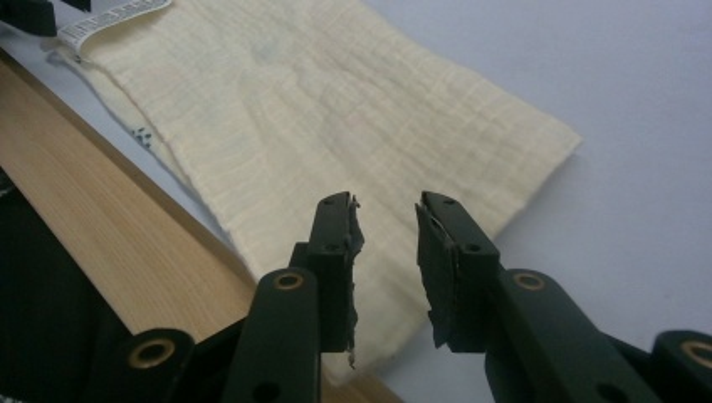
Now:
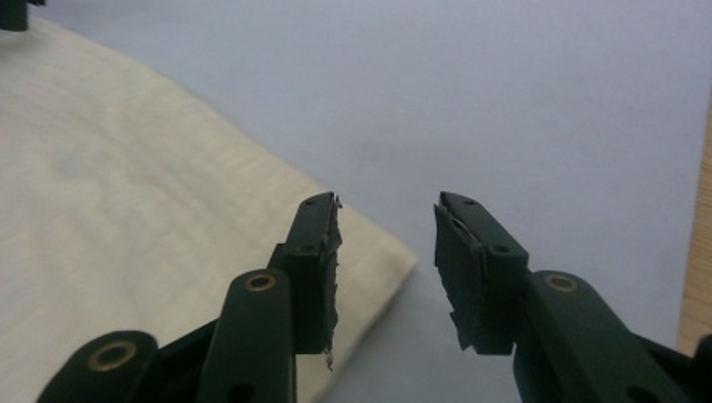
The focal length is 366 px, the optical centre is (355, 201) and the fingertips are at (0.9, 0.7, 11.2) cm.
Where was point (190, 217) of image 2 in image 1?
[380, 93]
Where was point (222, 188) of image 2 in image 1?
[409, 71]
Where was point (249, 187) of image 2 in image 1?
[431, 71]
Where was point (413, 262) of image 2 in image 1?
[576, 143]
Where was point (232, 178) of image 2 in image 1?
[415, 66]
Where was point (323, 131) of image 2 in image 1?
[485, 38]
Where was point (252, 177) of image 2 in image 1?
[432, 65]
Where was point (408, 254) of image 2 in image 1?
[572, 133]
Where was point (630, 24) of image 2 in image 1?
out of view
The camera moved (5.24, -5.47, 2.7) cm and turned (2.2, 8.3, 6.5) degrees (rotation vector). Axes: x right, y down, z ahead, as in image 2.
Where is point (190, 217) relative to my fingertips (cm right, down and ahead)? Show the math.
In image 1: (380, 93)
Lens distortion: small
With the camera's turn undone = (380, 93) rotated by (-2.2, -8.3, -6.5) degrees = (315, 109)
Disparity in x = 315 - 190 = 125 px
Pixels from centre = 315 - 355 = -40 px
Depth = (focal length * move right - pixels from centre * move ahead) / disparity = (366 * 5.24 - (-40) * 2.7) / 125 = (1917.84 - (-108)) / 125 = 2025.84 / 125 = 16.2 cm
Right of the camera = (x - centre x) * depth / focal length = (190 - 355) * 16.2 / 366 = -7.3 cm
Down from the camera = (y - centre y) * depth / focal length = (217 - 201) * 16.2 / 366 = 0.7 cm
From the fingertips = (right, down, depth) - fingertips = (-7.3, 0.7, 16.2) - (0.9, 0.7, 11.2) = (-8.2, 0.0, 5.0) cm
Would the fingertips close on that exact spot? no
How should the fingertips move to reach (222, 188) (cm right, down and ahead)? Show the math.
In image 1: (409, 71)
Lens distortion: small
With the camera's turn undone = (409, 71) rotated by (-2.2, -8.3, -6.5) degrees = (341, 85)
Disparity in x = 341 - 222 = 119 px
Pixels from centre = 341 - 355 = -14 px
Depth = (focal length * move right - pixels from centre * move ahead) / disparity = (366 * 5.24 - (-14) * 2.7) / 119 = (1917.84 - (-37.8)) / 119 = 1955.64 / 119 = 16.4 cm
Right of the camera = (x - centre x) * depth / focal length = (222 - 355) * 16.4 / 366 = -6.0 cm
Down from the camera = (y - centre y) * depth / focal length = (188 - 201) * 16.4 / 366 = -0.6 cm
From the fingertips = (right, down, depth) - fingertips = (-6.0, -0.6, 16.4) - (0.9, 0.7, 11.2) = (-6.9, -1.3, 5.2) cm
Would the fingertips close on that exact spot? no
